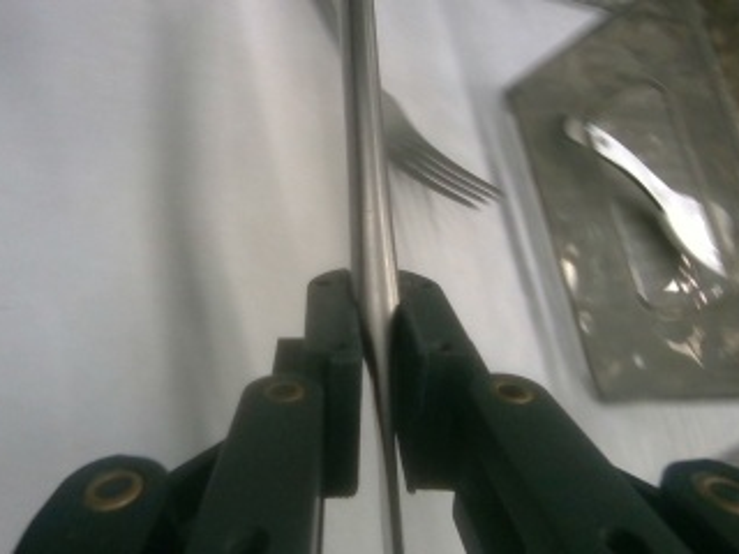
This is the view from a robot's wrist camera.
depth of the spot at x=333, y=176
6.7 in
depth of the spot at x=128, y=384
4.6 in
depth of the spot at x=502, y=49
9.7 in
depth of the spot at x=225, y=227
5.6 in
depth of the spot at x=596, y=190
8.1 in
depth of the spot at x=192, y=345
5.1 in
